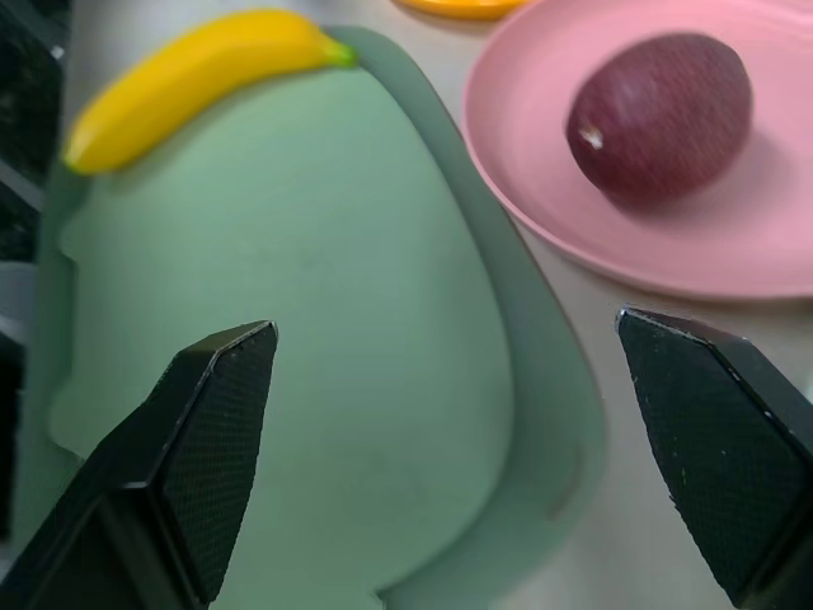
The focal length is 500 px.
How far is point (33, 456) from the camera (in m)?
0.195
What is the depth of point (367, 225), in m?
0.223
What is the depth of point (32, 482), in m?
0.190
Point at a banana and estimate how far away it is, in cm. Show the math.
Location: (238, 50)
Endpoints: (69, 137), (317, 28)
Size in the image = √((317 - 69)² + (137 - 28)²) = 271 px
Physical size ≈ 13.9 cm
Distance = focal length × physical size / size in the image = 500 × 13.9 / 271 = 25.6 cm
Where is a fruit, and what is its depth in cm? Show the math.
Location: (658, 123)
Endpoints: (577, 161), (748, 75)
Size in the image = √((748 - 577)² + (161 - 75)²) = 191 px
Physical size ≈ 6.4 cm
Distance = focal length × physical size / size in the image = 500 × 6.4 / 191 = 16.8 cm
